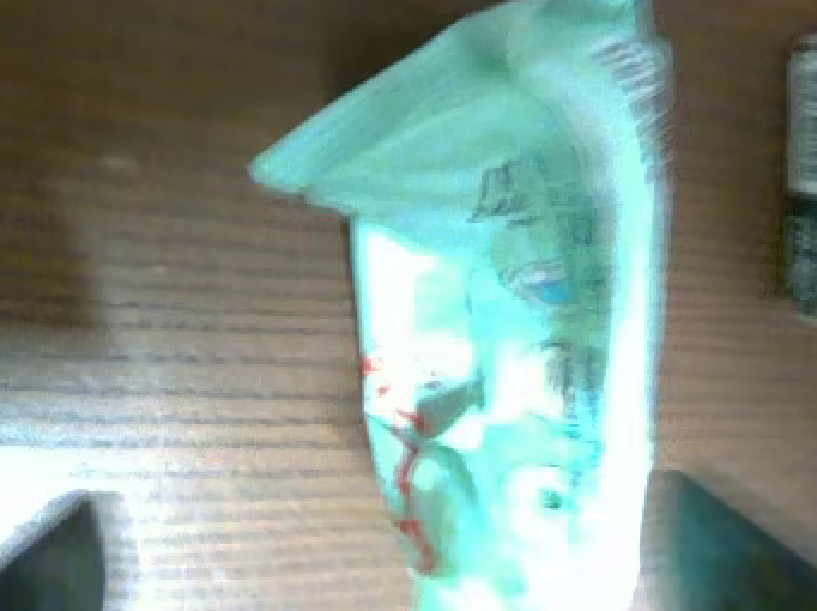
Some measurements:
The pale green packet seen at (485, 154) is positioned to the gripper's right.
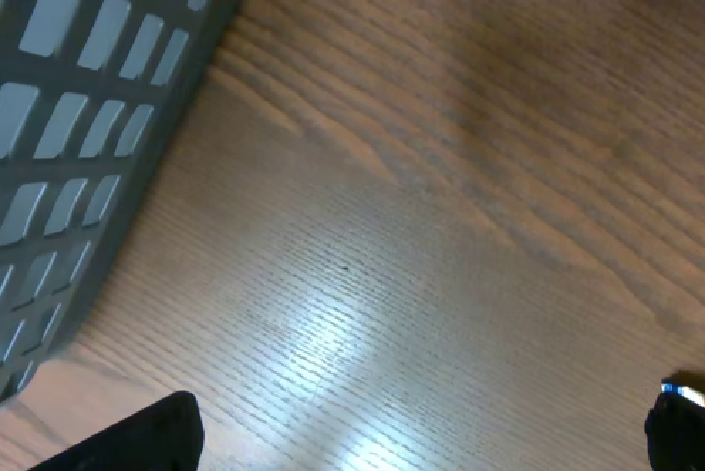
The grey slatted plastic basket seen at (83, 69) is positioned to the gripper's left.
